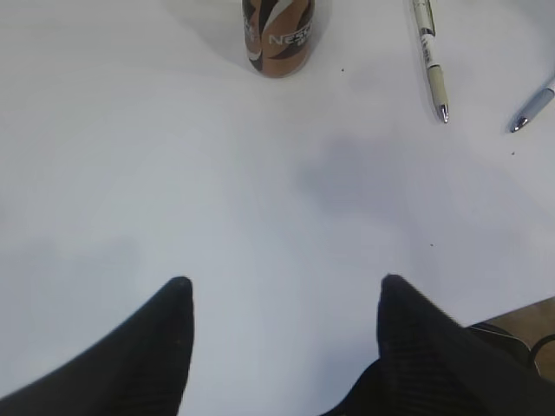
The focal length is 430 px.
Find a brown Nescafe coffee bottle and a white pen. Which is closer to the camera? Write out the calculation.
Brown Nescafe coffee bottle: pixel (278, 25), depth ≈ 31.4 cm
White pen: pixel (440, 100), depth ≈ 39.0 cm
Compare the depths: 31.4 < 39.0
Closer to the camera: brown Nescafe coffee bottle
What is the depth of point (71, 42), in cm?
40.0
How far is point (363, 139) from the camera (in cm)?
38.7
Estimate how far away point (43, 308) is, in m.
0.35
